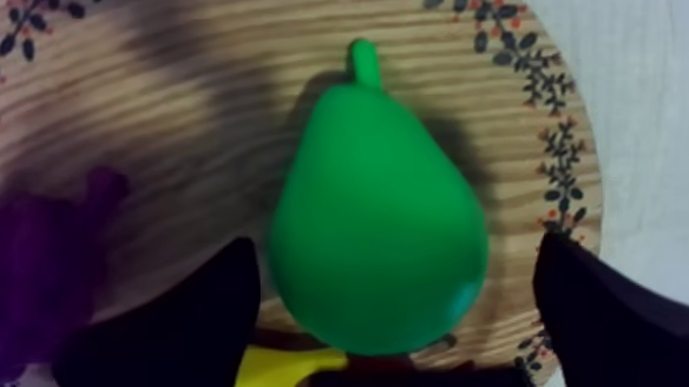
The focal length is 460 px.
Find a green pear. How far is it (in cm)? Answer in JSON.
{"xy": [374, 238], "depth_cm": 12.6}
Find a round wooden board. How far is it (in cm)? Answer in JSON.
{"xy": [174, 72], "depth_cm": 14.4}
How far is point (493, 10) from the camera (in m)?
0.169
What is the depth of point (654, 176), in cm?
22.9
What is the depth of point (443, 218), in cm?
12.8
